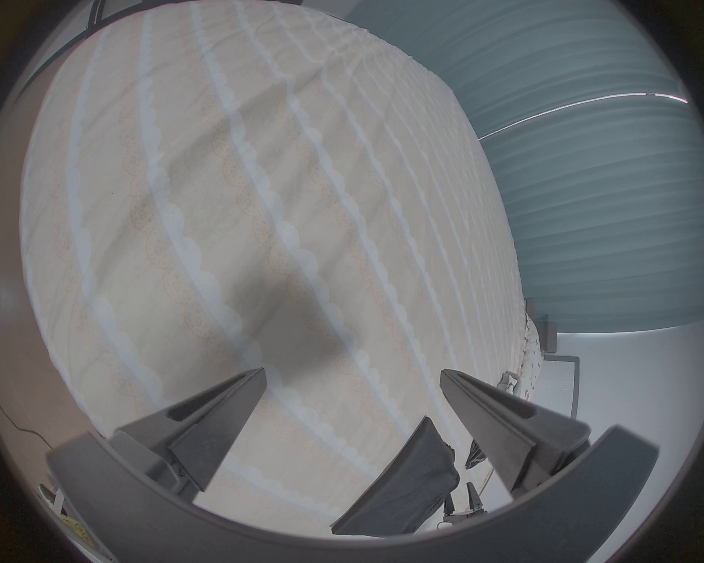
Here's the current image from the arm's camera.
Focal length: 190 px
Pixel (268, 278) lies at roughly 140 mm from the camera.
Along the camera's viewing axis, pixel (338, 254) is 179 mm out.
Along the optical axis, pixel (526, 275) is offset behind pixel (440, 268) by 892 mm.
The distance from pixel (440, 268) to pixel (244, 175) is 289 mm.
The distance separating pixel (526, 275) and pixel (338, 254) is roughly 1728 mm.
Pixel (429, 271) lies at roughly 271 mm from the camera.
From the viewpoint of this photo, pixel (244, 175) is 129 mm away.
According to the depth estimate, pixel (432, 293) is 272 mm from the camera.
